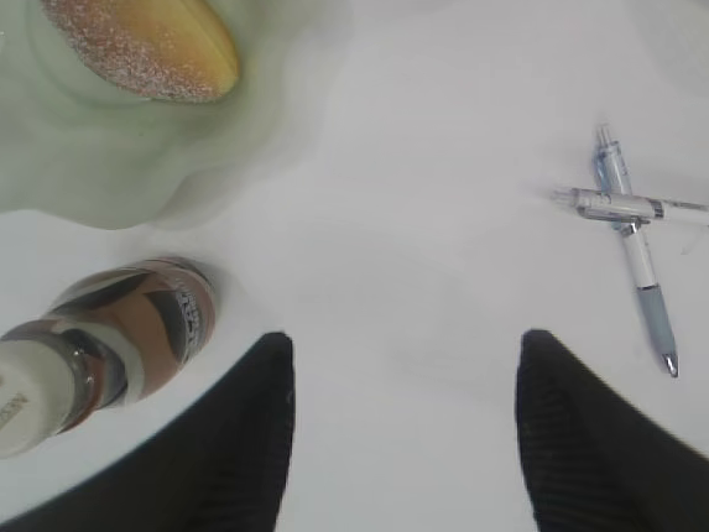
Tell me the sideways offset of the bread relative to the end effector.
12.0 cm to the left.
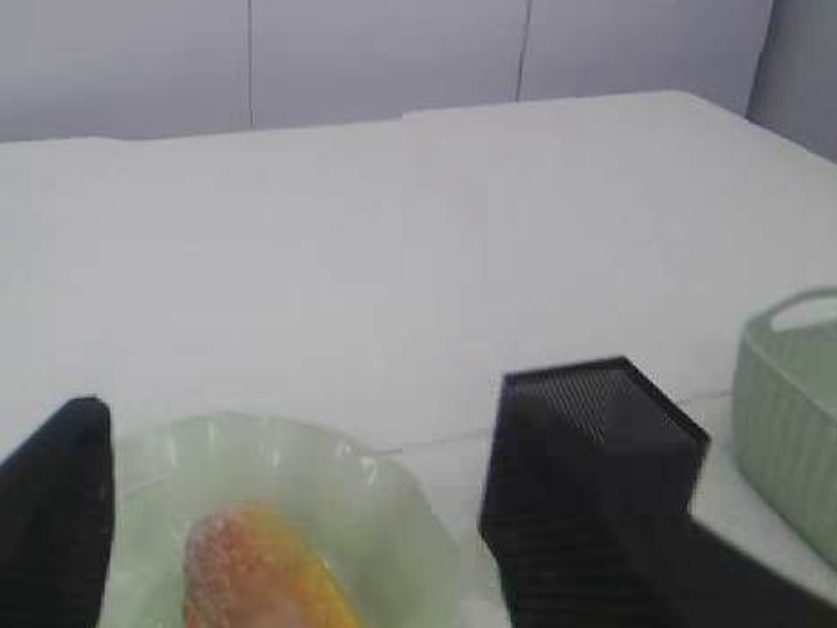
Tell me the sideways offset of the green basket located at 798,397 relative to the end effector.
26.6 cm to the right.
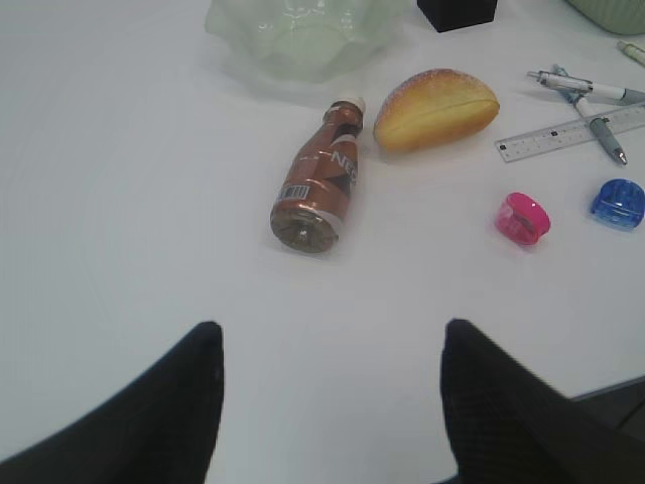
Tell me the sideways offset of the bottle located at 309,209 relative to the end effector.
1.4 cm to the left.
